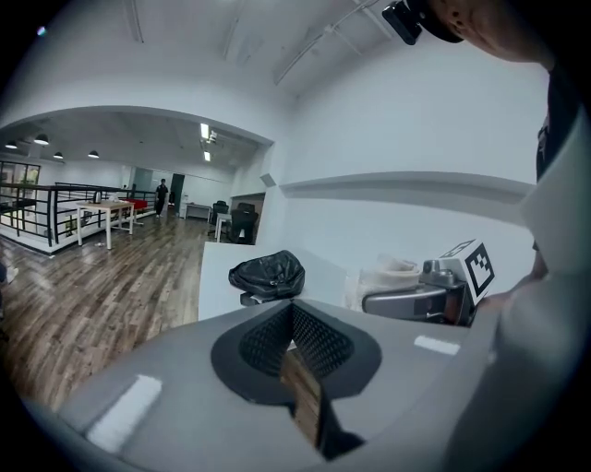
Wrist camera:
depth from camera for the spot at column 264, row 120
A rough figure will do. 1.71 m.
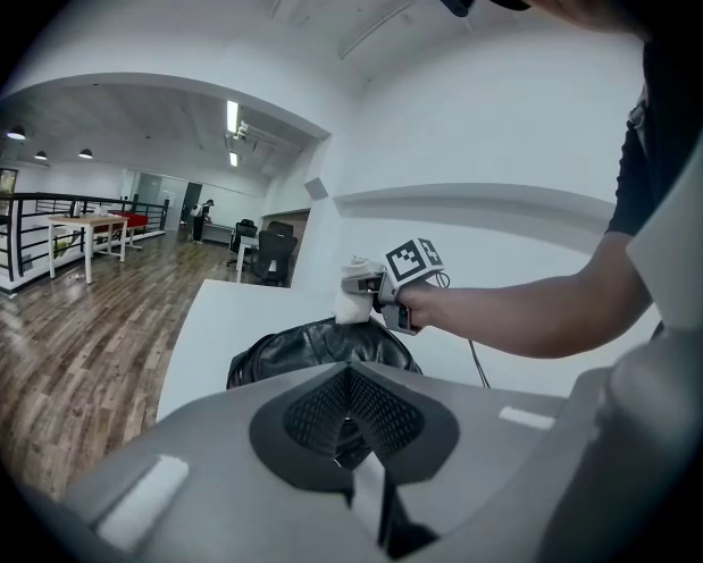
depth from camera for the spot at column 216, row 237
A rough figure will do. 4.57 m.
